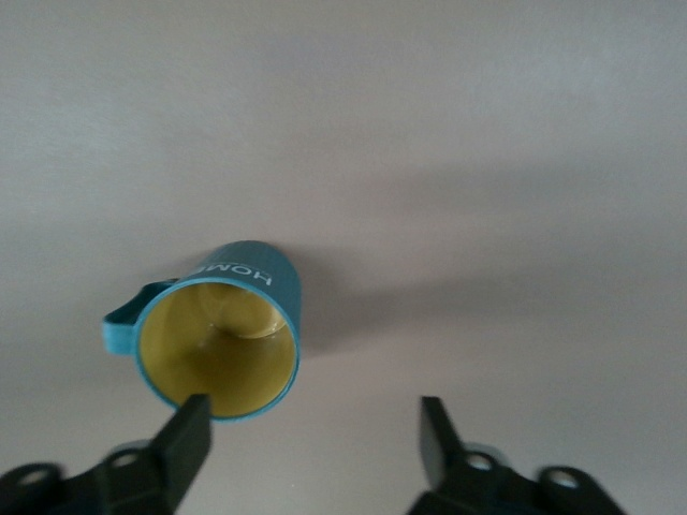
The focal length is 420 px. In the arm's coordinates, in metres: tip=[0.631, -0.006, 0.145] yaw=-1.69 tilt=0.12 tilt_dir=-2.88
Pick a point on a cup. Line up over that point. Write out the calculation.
Cup: pixel (231, 323)
Where the gripper would land: (320, 294)
Gap right in the picture ≈ -0.067 m
Gap up in the picture ≈ -0.021 m
Picture right, in the arm's axes = (cos(yaw), sin(yaw)) = (cos(-1.69), sin(-1.69)) = (-0.119, -0.993)
Picture up, in the arm's axes = (-sin(yaw), cos(yaw)) = (0.993, -0.119)
Move = gap right × picture right + gap up × picture up = -0.067 × (-0.119, -0.993) + (-0.021) × (0.993, -0.119) = (-0.013, 0.069) m
Target = tip + move = (0.631, -0.006) + (-0.013, 0.069) = (0.618, 0.063) m
Length of the move = √((-0.013)² + 0.069²) = 0.070 m
Lined up to begin with (within 0.02 m)? 0.070 ≥ 0.02, so no
